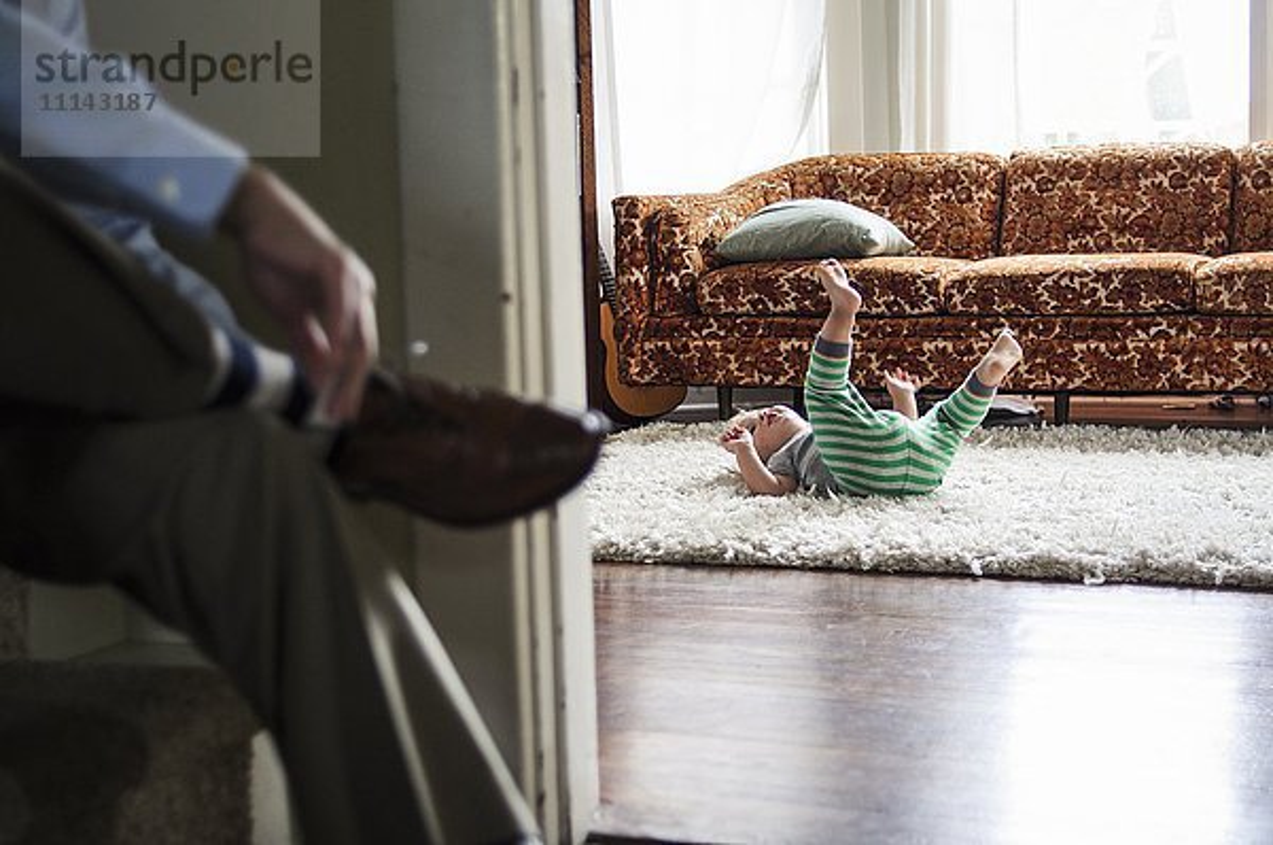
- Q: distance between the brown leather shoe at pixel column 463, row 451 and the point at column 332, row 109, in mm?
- 552 millimeters
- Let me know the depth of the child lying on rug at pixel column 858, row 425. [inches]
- 158.5 inches
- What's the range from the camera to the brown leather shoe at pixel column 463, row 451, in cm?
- 250.3 centimeters
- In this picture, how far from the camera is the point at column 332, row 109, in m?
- 2.796 meters
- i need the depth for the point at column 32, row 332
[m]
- 2.445 meters
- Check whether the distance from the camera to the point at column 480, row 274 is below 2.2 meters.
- no
